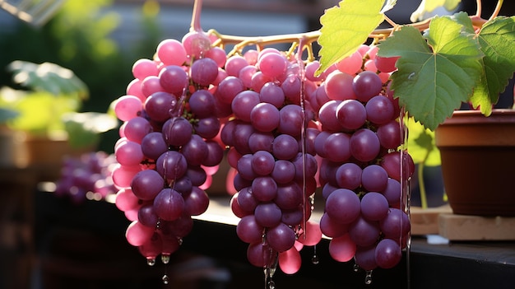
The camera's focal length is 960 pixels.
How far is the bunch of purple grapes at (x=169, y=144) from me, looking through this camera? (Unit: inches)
Approximately 27.3 inches.
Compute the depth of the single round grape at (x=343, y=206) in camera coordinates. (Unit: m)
Estimated at 0.619 metres.
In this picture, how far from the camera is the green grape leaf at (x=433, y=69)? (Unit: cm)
About 61.4 centimetres.
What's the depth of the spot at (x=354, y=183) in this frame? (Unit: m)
Maybe 0.628 metres.
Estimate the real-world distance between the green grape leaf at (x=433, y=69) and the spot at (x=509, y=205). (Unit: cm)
18.7 centimetres
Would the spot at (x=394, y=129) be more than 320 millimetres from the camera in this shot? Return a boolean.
True
